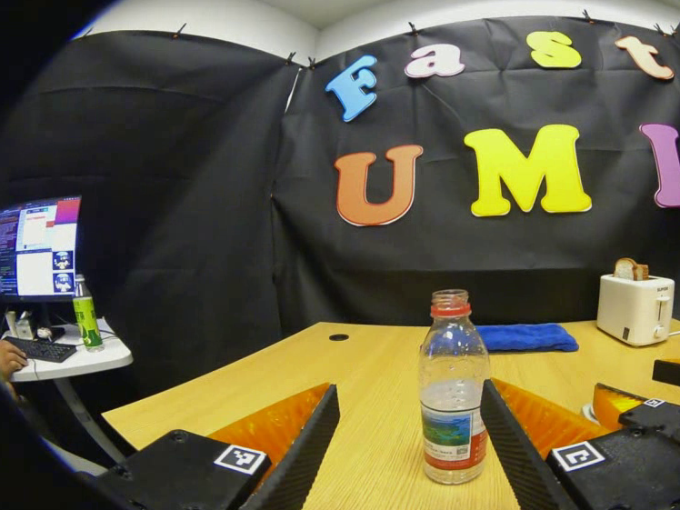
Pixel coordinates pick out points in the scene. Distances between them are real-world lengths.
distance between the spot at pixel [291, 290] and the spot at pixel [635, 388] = 883 mm
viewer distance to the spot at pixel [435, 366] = 160 mm
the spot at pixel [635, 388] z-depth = 189 mm
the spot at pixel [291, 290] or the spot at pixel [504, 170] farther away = The spot at pixel [291, 290]
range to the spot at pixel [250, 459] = 66 mm
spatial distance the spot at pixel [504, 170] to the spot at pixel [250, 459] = 741 mm
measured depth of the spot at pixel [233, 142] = 836 mm
